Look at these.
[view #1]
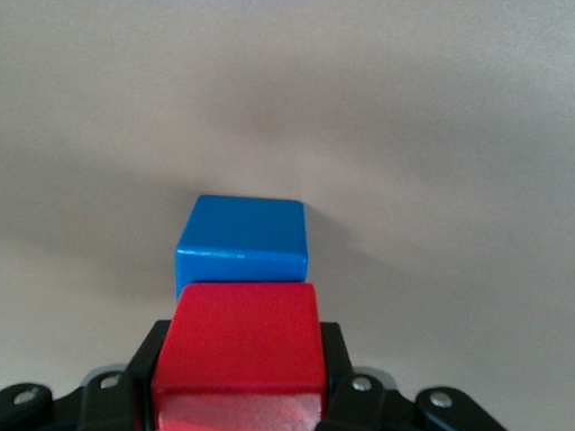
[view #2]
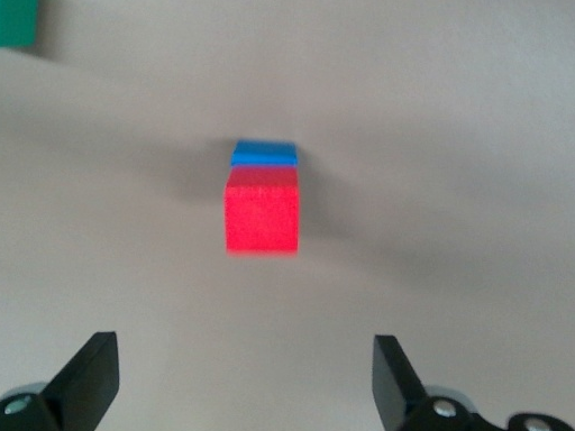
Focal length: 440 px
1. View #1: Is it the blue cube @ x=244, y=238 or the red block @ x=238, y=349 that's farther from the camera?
Farther: the blue cube
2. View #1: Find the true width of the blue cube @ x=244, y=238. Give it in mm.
That'd be about 51 mm.
